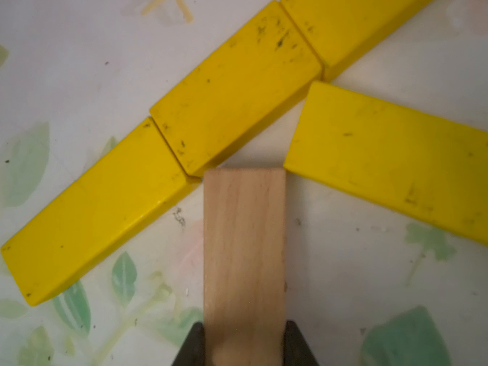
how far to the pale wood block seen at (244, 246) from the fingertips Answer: about 0.034 m
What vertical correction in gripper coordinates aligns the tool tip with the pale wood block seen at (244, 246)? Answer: up 0.033 m
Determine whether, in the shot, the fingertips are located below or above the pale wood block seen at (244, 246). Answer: below
